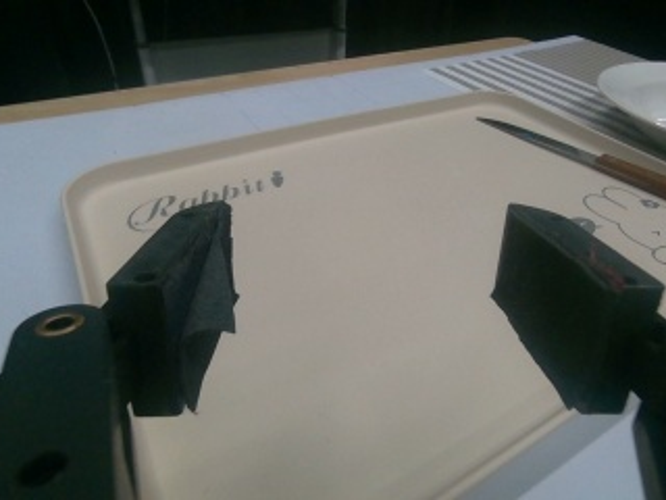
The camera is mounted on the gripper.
Q1. What's the z-distance of pixel <533, 86> from the camera (inches)? A rough figure will do. Don't use digits.
A1. Nineteen inches

Q2. Looking at this photo, is pixel <533, 196> or pixel <565, 292> farther from where the picture was taken?
A2. Pixel <533, 196>

Q3. please estimate depth for pixel <525, 48>
Report lengths in inches. A rough figure will do. Don't use digits.
A3. Twenty-three inches

Q4. Depth-wise, pixel <304, 423> or pixel <144, 290>: which comes first?
A4. Pixel <144, 290>

Q5. Estimate depth: pixel <221, 434>. Report lengths in inches. A rough figure will do. Don't use digits.
A5. Seven inches

Q6. How far would I have to move to get from pixel <525, 48> to pixel <533, 196> in a straight line (inches)? A rough figure will do. Don't use digits.
A6. Fifteen inches

Q7. Please determine how far apart pixel <533, 86> and pixel <304, 423> are. Report lengths in inches. A rough figure will do. Don't use digits.
A7. Eighteen inches

Q8. How far would I have to move to get from pixel <144, 290> to pixel <221, 434> in a straight line (inches)? A rough figure will do. Don't use digits.
A8. Four inches

